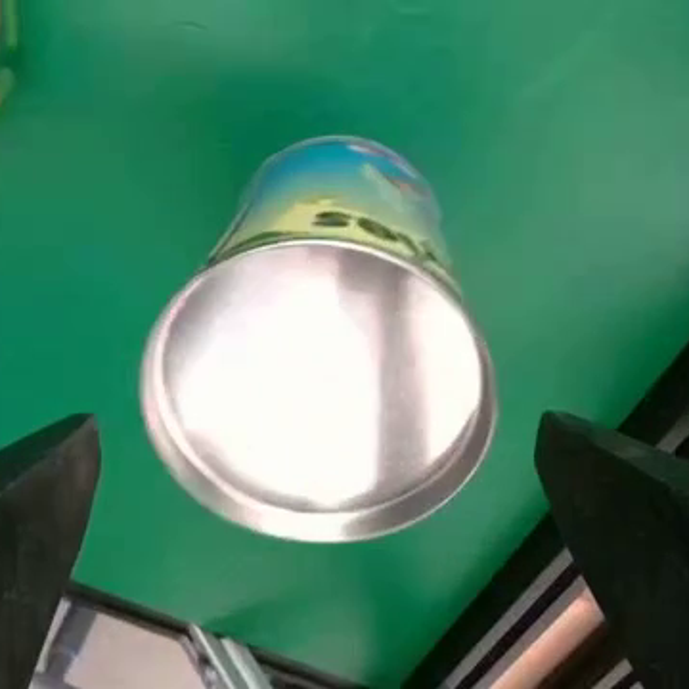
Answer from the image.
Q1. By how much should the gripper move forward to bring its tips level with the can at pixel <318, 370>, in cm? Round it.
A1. Estimated 4 cm.

